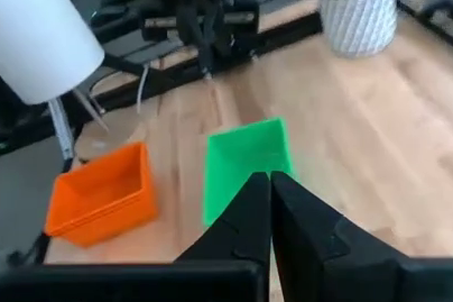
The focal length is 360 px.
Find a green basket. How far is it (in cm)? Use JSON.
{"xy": [248, 149], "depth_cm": 54.0}
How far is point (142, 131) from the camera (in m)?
0.701
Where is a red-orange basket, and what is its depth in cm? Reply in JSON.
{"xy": [103, 192], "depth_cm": 59.6}
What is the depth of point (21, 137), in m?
0.847
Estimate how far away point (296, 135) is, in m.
0.579
